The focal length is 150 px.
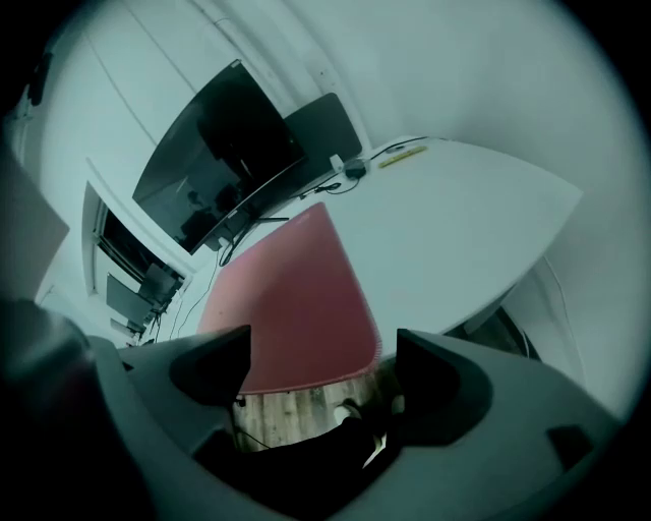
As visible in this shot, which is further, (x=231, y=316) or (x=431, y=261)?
(x=231, y=316)

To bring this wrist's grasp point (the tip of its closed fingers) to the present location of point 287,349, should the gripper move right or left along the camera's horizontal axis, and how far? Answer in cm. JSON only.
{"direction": "left", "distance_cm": 3.9}

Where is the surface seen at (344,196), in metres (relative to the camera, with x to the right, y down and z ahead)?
(0.051, -0.148, 0.367)

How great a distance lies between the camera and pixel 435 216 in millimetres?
191

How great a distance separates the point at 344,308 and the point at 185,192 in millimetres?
609

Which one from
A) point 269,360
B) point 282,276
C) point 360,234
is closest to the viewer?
point 269,360

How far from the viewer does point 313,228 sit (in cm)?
33.8

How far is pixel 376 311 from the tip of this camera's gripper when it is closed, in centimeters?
8.0

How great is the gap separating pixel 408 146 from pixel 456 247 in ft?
1.434

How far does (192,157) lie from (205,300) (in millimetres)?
456

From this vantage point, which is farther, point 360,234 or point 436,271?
point 360,234

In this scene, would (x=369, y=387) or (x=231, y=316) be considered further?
(x=369, y=387)

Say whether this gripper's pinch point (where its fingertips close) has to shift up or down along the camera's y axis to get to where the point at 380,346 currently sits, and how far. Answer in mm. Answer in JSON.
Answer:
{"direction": "down", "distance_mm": 33}

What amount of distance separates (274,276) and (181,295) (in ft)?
2.786

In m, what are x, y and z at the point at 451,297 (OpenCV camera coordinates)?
(0.123, 0.040, 0.122)

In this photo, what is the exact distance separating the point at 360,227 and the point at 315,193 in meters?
0.285

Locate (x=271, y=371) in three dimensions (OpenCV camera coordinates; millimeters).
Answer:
(-67, 147, 164)

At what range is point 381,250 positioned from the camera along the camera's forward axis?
204 mm

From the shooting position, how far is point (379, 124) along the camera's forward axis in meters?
0.506

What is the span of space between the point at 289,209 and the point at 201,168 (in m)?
0.318

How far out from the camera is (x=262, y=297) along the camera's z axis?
0.891 ft

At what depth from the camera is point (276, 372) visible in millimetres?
160

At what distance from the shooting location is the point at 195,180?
38.3 centimetres

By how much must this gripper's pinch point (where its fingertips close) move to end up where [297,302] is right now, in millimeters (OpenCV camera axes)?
(-32, 15, 114)

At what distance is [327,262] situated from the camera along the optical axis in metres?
0.245

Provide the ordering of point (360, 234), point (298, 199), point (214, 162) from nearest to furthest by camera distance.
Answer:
point (360, 234) < point (214, 162) < point (298, 199)

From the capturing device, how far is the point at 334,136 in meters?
0.457
